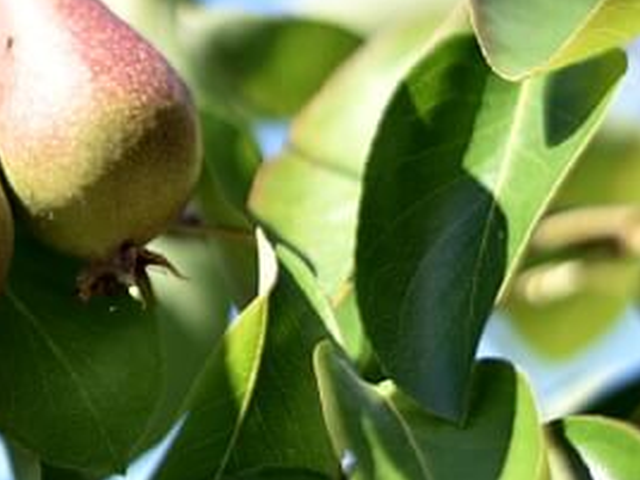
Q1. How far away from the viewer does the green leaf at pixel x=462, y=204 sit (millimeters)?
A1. 505 millimeters

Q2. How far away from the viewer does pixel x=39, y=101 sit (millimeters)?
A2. 488 millimeters

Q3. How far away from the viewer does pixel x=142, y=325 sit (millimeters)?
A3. 513 millimeters

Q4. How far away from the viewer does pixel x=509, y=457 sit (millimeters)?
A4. 462 millimeters

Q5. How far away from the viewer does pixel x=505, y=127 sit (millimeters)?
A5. 513 millimeters

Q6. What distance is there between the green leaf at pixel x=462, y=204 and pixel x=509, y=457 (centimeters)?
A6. 5.6 centimeters

